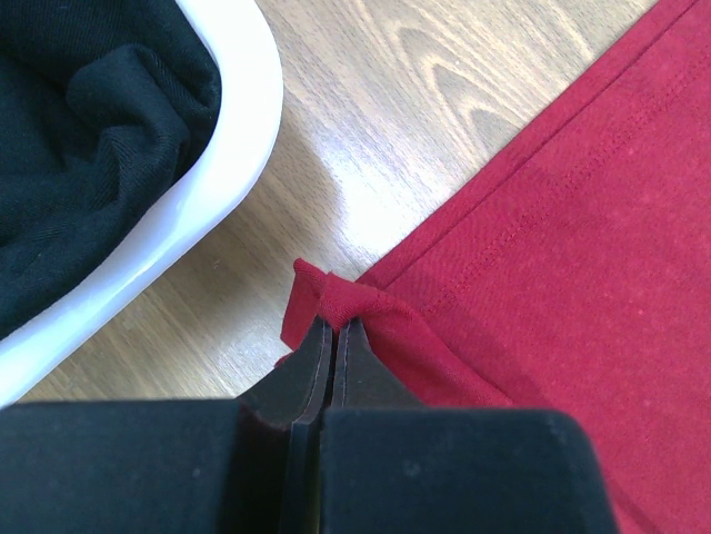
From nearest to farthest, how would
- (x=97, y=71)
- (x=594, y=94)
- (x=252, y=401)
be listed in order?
(x=252, y=401) → (x=97, y=71) → (x=594, y=94)

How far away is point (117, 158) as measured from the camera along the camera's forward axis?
0.293 feet

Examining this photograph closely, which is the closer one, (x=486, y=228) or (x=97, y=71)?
(x=97, y=71)

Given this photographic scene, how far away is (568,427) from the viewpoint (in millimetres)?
33

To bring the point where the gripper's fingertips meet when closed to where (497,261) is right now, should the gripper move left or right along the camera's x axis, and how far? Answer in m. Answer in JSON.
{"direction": "right", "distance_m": 0.071}

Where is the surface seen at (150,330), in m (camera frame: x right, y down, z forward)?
(-0.099, 0.028, 0.207)

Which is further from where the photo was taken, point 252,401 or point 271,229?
point 271,229

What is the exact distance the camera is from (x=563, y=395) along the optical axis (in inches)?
7.92

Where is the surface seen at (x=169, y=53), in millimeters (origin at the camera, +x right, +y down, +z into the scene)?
(-47, -54, 106)

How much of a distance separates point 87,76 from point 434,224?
142 mm

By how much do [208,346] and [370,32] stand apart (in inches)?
6.55

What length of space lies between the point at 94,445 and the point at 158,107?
0.274 ft

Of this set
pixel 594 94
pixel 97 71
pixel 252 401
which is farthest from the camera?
pixel 594 94

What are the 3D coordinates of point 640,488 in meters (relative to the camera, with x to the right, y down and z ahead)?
(0.131, 0.100, 0.199)

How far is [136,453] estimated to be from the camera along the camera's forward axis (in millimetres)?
31

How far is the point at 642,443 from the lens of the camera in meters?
0.200

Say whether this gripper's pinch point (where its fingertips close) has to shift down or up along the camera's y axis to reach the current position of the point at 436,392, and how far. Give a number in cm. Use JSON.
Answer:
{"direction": "down", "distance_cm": 3.5}

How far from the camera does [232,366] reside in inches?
8.06

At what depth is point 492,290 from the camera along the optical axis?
0.203m

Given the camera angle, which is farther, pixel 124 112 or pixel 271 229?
pixel 271 229

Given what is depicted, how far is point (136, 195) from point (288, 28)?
0.508 ft

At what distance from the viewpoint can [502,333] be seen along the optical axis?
0.665 feet

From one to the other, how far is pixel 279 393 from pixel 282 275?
12.6 centimetres

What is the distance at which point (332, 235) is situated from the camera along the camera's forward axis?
0.203 m

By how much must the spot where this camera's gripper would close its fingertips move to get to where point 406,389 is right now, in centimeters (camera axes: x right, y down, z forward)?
(1.6, 0.4, -6.4)

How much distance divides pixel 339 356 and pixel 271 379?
0.068 ft

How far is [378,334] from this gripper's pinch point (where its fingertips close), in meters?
0.027
